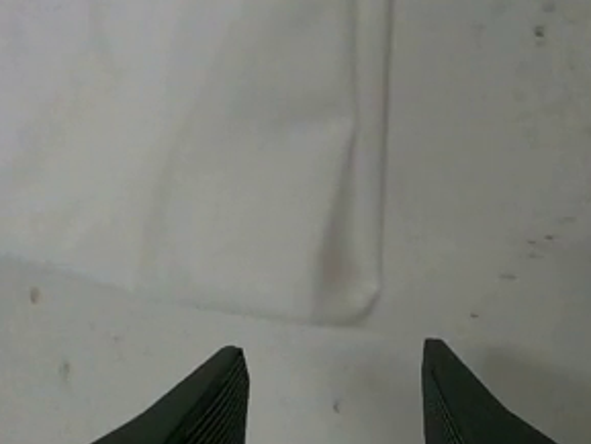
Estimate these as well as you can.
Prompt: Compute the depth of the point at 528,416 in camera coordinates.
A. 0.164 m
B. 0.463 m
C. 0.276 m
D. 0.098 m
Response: A

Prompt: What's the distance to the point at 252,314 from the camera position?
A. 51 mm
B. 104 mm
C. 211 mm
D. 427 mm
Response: C

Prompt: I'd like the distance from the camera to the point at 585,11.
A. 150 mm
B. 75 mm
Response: A

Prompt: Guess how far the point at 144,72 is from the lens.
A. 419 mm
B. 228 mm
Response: B

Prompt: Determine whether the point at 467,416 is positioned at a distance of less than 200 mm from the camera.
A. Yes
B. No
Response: A

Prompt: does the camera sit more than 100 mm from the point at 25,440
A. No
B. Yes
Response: B

